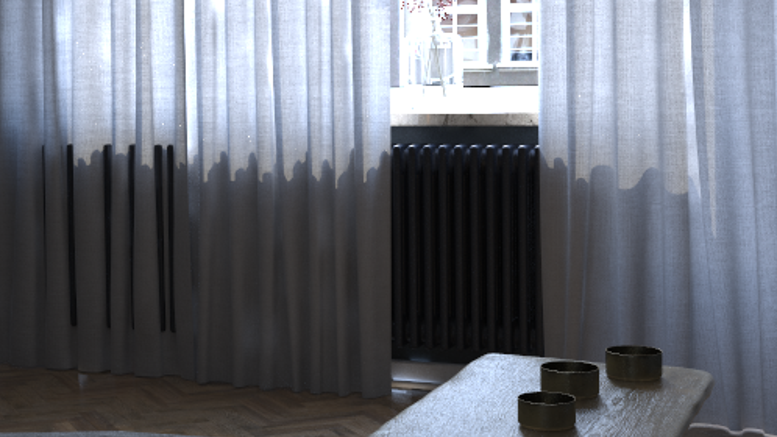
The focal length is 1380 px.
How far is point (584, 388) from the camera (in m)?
1.665
